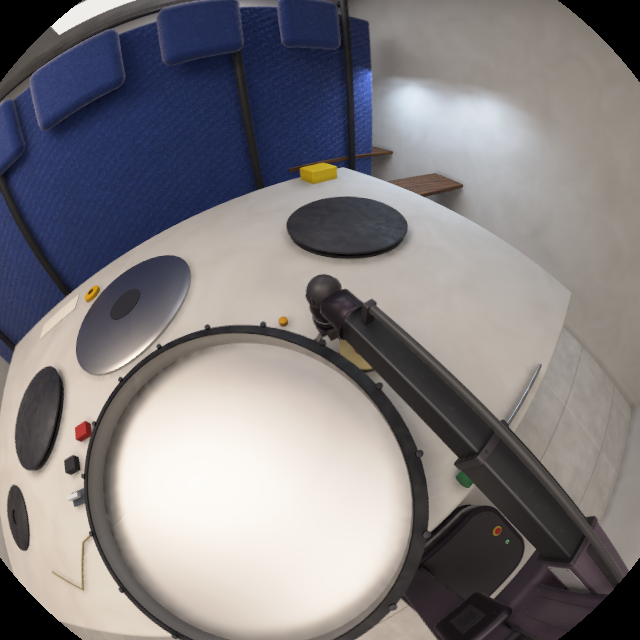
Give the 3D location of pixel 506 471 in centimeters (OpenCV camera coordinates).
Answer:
(25.7, 20.8, 21.2)

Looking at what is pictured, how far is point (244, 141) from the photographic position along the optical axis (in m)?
1.44

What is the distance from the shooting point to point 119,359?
0.65 metres

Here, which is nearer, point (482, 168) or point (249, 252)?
point (249, 252)

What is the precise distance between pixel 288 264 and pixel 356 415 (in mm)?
626

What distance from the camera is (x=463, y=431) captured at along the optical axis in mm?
270

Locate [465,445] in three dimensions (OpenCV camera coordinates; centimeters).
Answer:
(20.5, 17.6, 26.3)

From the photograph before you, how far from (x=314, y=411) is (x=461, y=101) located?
8.435 feet

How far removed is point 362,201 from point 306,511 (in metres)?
1.33

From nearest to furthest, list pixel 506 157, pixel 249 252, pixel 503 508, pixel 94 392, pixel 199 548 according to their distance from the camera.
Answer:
pixel 503 508 < pixel 199 548 < pixel 94 392 < pixel 249 252 < pixel 506 157

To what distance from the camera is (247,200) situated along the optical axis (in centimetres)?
142.5

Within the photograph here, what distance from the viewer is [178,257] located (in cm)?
102.9

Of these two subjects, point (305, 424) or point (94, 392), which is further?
point (94, 392)

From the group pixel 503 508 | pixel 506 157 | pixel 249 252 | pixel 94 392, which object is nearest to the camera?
pixel 503 508

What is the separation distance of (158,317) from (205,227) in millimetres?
712

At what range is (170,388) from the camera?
58.7cm

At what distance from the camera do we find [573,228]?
3.368 ft

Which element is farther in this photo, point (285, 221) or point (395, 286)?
point (285, 221)

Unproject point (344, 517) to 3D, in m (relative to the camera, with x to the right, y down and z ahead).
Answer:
(0.050, 0.407, 0.376)

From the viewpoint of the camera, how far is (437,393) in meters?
0.31

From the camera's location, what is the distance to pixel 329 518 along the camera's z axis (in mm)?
377

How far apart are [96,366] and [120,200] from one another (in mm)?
1301

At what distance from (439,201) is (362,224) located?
5.809 feet
